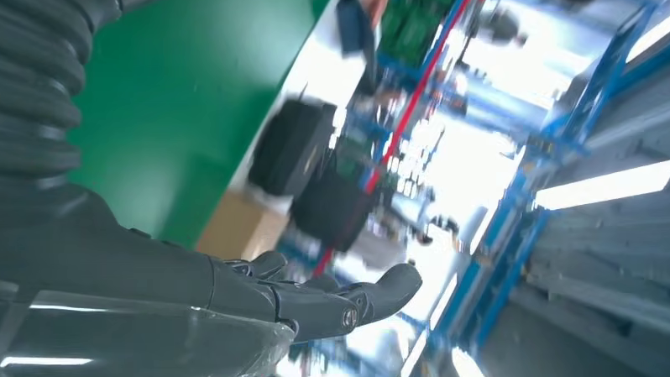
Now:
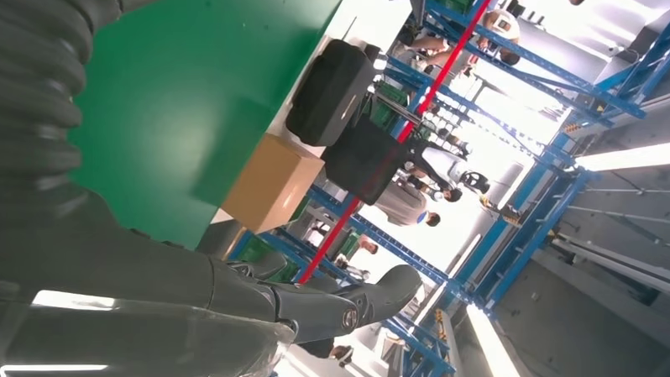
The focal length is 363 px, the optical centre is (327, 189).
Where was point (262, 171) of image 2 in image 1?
[224, 230]
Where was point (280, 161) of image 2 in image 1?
[243, 218]
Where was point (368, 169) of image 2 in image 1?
[338, 221]
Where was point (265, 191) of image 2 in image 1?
[229, 250]
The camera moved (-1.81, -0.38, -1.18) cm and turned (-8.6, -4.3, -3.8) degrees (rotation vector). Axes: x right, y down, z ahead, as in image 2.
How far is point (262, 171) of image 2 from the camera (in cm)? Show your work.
Same point in image 1: (224, 230)
Lens distortion: small
Corrected for the turn = (224, 230) rotated by (8.6, 4.3, 3.8) degrees = (253, 169)
Parallax in x = 253 − 262 = -9 px, too small to triangulate
Depth ≈ 82.4 cm
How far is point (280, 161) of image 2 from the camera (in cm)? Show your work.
Same point in image 1: (243, 218)
Lens distortion: small
Corrected for the turn = (243, 218) rotated by (8.6, 4.3, 3.8) degrees = (271, 159)
Parallax in x = 271 − 280 = -9 px, too small to triangulate
Depth ≈ 81.5 cm
